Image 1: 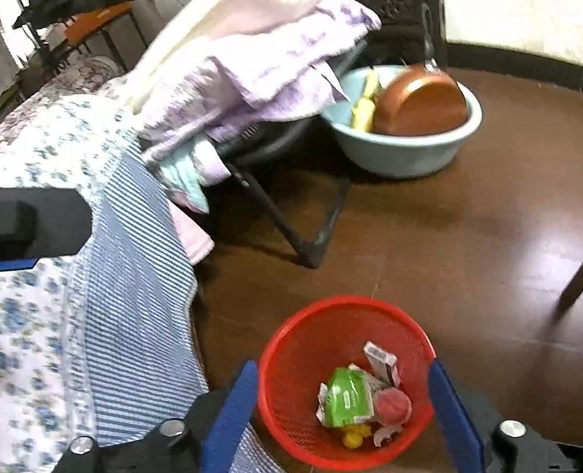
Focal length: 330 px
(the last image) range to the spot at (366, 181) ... 0.778 meters.
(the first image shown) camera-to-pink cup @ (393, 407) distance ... 0.394 meters.
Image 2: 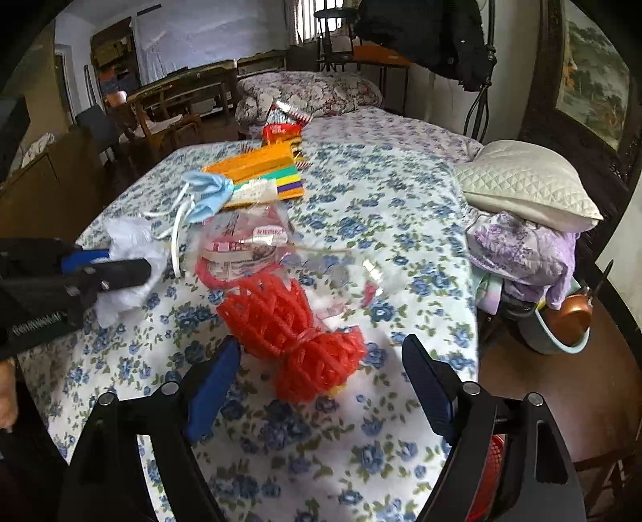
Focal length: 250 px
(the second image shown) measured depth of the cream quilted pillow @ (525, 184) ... 0.318 meters.
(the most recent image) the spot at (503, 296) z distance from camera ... 0.378 meters.
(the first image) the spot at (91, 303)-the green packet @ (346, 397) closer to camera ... The spot at (91, 303).
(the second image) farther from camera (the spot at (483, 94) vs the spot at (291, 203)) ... The spot at (483, 94).
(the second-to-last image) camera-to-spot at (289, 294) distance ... 0.641 meters.
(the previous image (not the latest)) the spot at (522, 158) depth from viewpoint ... 0.693 meters.
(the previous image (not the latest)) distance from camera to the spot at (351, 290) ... 0.606 meters.
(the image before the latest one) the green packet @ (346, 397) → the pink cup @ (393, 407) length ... 0.067 meters.
